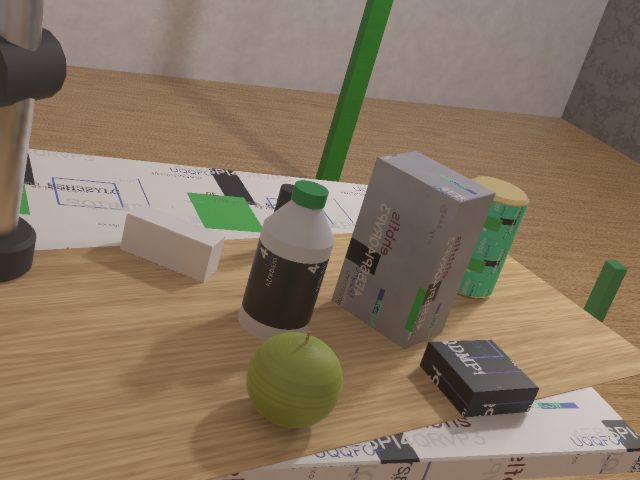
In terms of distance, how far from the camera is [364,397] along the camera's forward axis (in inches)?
29.26

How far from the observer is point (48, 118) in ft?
9.019

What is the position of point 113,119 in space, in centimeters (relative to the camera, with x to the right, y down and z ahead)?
(-67.6, -39.4, 289.1)

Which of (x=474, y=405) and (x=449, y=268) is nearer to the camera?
(x=474, y=405)

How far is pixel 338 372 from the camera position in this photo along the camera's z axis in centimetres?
66.4

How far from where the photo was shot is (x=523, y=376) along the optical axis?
31.14 inches

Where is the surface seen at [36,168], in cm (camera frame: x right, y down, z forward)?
(-31.1, -7.8, 96.8)

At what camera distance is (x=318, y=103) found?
3688 millimetres

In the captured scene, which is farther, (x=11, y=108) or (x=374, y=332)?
(x=374, y=332)

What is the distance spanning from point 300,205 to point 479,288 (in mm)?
298

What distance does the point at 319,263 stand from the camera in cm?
75.7

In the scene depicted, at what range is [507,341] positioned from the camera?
90.2cm

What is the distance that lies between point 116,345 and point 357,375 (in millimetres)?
208

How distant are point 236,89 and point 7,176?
2.889 meters

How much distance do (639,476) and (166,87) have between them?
2209 millimetres

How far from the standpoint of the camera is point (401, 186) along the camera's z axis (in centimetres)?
80.3

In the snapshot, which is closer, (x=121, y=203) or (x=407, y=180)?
(x=407, y=180)
